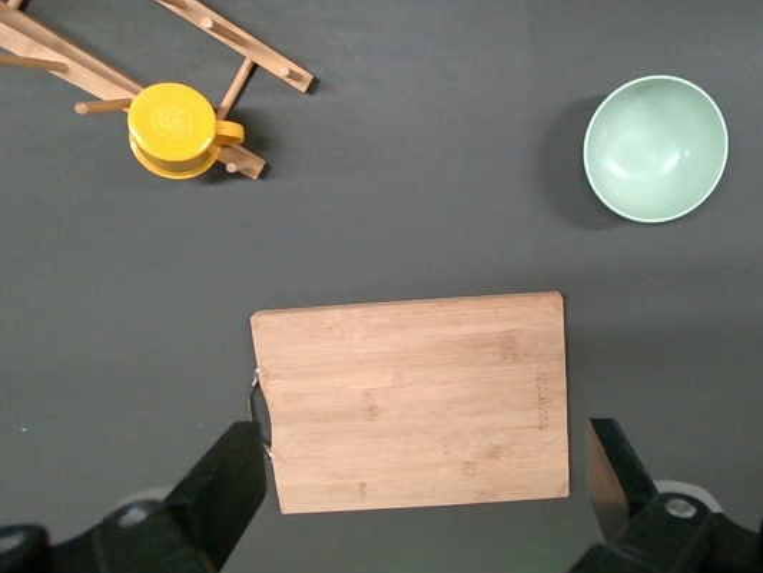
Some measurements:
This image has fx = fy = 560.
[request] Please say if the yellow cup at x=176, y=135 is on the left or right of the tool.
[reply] Left
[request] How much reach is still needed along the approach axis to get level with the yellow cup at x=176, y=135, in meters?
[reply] 0.31 m
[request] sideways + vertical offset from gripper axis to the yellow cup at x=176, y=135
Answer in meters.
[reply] Left 0.23 m, up 0.13 m
